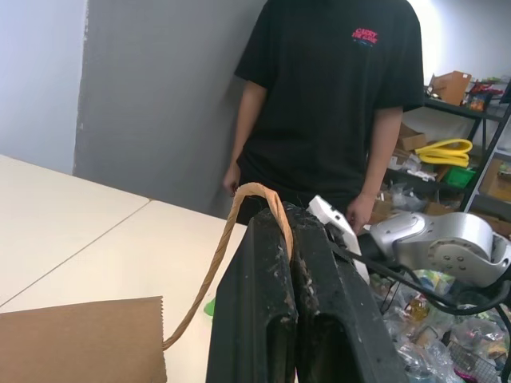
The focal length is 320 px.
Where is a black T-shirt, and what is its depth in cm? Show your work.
Pixel: (326, 96)
Opposite edges: (266, 102), (422, 102)
Span in pixels = 422 - 266 = 156 px
Physical span: about 43.4 cm
Depth = focal length * physical span / span in pixels = 320 * 43.4 / 156 = 89.0 cm
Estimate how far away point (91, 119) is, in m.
0.838
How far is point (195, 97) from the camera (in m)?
0.872
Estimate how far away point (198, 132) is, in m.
0.899
